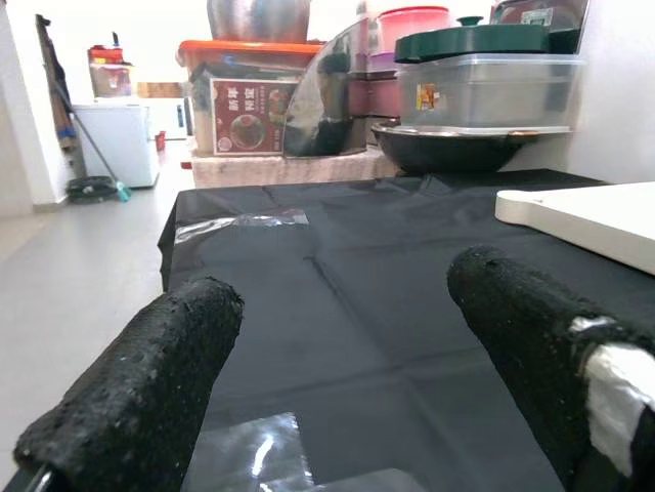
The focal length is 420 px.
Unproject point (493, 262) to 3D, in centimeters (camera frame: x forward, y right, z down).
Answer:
(9.2, 3.5, 0.4)

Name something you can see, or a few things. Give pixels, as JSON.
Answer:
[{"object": "small clear plastic bag", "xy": [257, 455]}]

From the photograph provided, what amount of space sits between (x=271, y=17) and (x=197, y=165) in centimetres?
41.1

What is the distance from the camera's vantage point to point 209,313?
0.085m

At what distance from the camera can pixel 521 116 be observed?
2.736ft

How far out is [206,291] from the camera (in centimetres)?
8.9

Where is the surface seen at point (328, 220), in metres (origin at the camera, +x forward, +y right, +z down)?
(0.551, -0.007, -0.034)

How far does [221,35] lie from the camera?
1.040 meters

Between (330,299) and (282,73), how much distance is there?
32.95 inches

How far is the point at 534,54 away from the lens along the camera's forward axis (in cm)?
78.5

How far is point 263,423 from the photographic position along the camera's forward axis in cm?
22.3

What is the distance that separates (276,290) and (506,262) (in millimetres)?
291

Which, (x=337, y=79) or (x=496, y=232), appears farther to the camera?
(x=337, y=79)

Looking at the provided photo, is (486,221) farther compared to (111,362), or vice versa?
(486,221)

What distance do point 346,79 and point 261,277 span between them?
873mm

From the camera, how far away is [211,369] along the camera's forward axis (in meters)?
0.086

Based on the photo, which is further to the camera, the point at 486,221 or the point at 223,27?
the point at 223,27

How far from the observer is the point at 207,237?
0.490 meters
